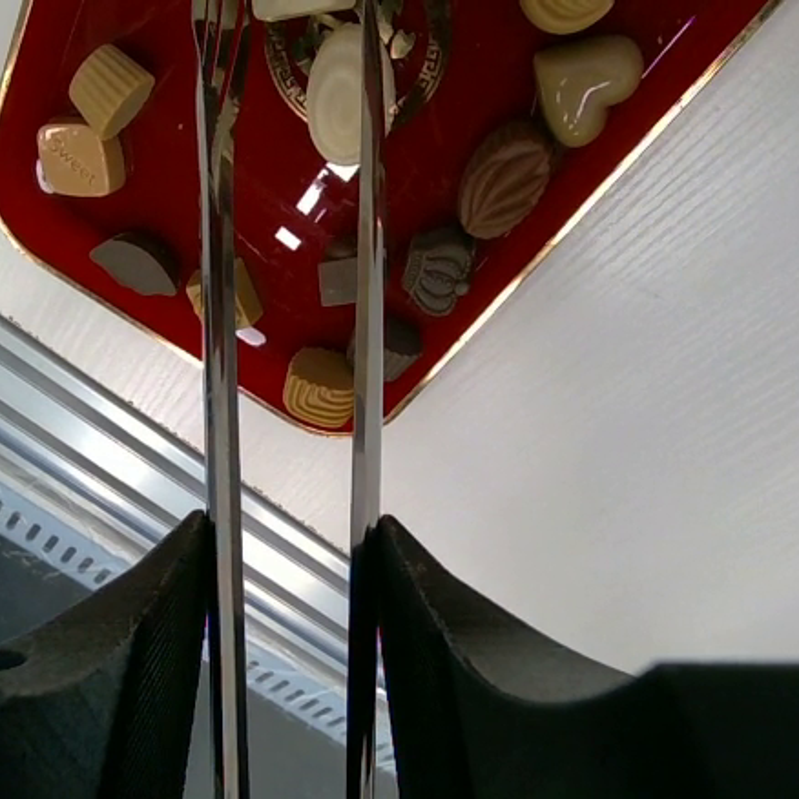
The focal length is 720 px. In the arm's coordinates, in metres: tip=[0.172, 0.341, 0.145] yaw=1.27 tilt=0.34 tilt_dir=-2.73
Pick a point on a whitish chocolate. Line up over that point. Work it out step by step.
Whitish chocolate: pixel (588, 77)
Going straight down, the gripper lands at: (378, 287)
Offset right in the picture ≈ 0.054 m
Offset up in the picture ≈ 0.069 m
Picture right, in the arm's axes = (cos(yaw), sin(yaw)) = (cos(1.27), sin(1.27)) = (0.296, 0.955)
Picture up, in the arm's axes = (-sin(yaw), cos(yaw)) = (-0.955, 0.296)
Move = offset right · picture right + offset up · picture up = 0.054 · (0.296, 0.955) + 0.069 · (-0.955, 0.296) = (-0.050, 0.072) m
Goal = tip + move = (0.172, 0.341) + (-0.050, 0.072) = (0.122, 0.413) m
Length of the move = √((-0.050)² + 0.072²) = 0.088 m
Lined up before moving (within 0.02 m)? 0.088 ≥ 0.02, so no
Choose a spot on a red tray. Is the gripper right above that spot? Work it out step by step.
Red tray: pixel (686, 37)
Going straight down, the gripper lands at: (378, 287)
Offset right in the picture ≈ 0.077 m
Offset up in the picture ≈ 0.078 m
Picture right, in the arm's axes = (cos(yaw), sin(yaw)) = (cos(1.27), sin(1.27)) = (0.296, 0.955)
Picture up, in the arm's axes = (-sin(yaw), cos(yaw)) = (-0.955, 0.296)
Move = offset right · picture right + offset up · picture up = 0.077 · (0.296, 0.955) + 0.078 · (-0.955, 0.296) = (-0.052, 0.097) m
Goal = tip + move = (0.172, 0.341) + (-0.052, 0.097) = (0.120, 0.438) m
Length of the move = √((-0.052)² + 0.097²) = 0.110 m
Lined up (within 0.02 m)? 0.110 ≥ 0.02, so no
